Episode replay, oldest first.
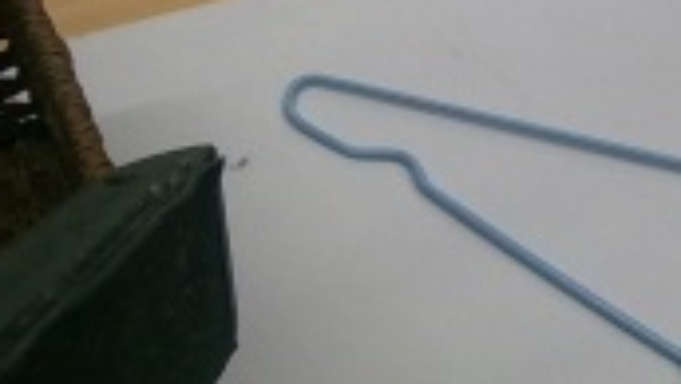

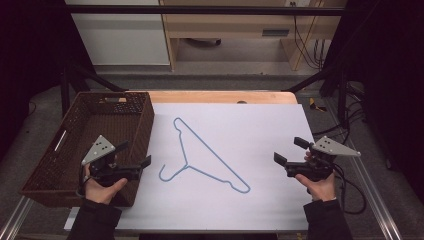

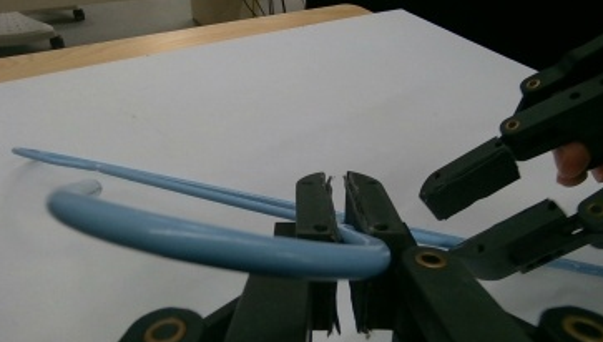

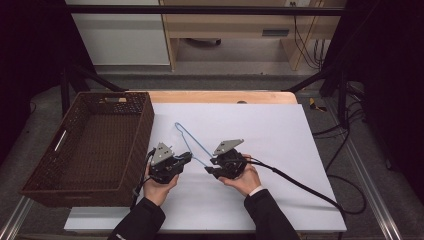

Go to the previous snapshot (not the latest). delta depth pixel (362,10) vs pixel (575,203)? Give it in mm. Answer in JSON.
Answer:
{"value_mm": 320}
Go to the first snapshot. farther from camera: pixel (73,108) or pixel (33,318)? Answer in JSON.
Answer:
{"value": "pixel (73,108)"}
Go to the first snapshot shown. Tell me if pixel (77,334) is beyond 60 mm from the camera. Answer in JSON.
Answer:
{"value": true}
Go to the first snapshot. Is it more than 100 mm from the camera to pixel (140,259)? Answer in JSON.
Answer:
{"value": false}
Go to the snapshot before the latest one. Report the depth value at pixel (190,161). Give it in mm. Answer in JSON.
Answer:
{"value_mm": 254}
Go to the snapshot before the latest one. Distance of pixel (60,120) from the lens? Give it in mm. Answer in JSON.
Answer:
{"value_mm": 270}
